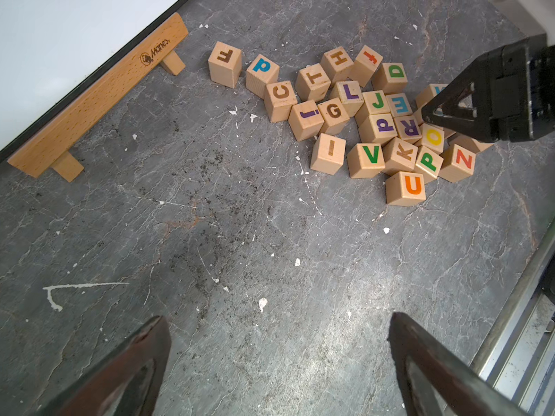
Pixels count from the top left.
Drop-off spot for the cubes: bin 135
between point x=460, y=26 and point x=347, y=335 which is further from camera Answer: Point x=460, y=26.
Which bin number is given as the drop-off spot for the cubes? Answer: Bin 135
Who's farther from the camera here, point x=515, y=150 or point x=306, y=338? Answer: Point x=515, y=150.
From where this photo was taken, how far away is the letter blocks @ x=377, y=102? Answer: 0.280 m.
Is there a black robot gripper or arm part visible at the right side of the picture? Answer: Yes, a black mechanical part reaches in from the right.
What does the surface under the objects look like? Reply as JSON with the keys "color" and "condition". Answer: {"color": "dark gray", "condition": "scuffed and speckled"}
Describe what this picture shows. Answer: A cluster of small wooden cubes with colored letters sits on a worn gray surface, near a wooden stand with a white board and a black mechanical part.
